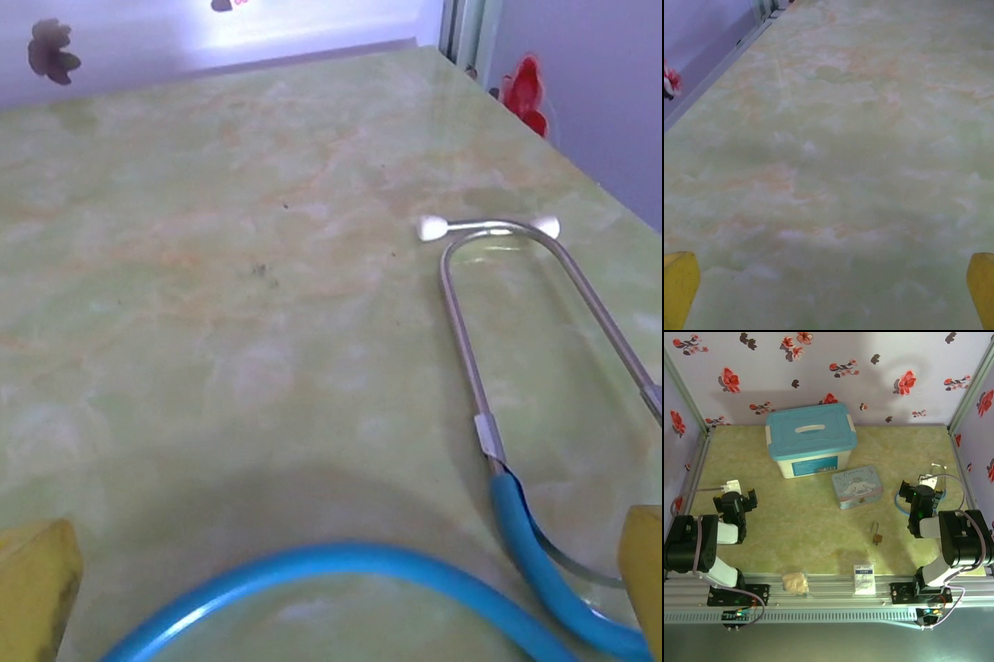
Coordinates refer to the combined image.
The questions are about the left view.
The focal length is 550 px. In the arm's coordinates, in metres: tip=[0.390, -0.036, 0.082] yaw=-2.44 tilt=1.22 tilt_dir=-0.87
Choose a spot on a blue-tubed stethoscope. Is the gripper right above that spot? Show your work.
Blue-tubed stethoscope: pixel (519, 533)
Going straight down, the gripper lands at: (352, 656)
Gap right in the picture ≈ 0.050 m
Gap up in the picture ≈ 0.030 m
Picture right, in the arm's axes = (cos(yaw), sin(yaw)) = (cos(-2.44), sin(-2.44)) = (-0.764, -0.645)
Picture up, in the arm's axes = (-sin(yaw), cos(yaw)) = (0.645, -0.764)
Move = gap right × picture right + gap up × picture up = 0.050 × (-0.764, -0.645) + 0.030 × (0.645, -0.764) = (-0.019, -0.055) m
Target = tip + move = (0.390, -0.036) + (-0.019, -0.055) = (0.371, -0.091) m
Distance to move = √((-0.019)² + (-0.055)²) = 0.058 m
Lined up (within 0.02 m)? 0.058 ≥ 0.02, so no
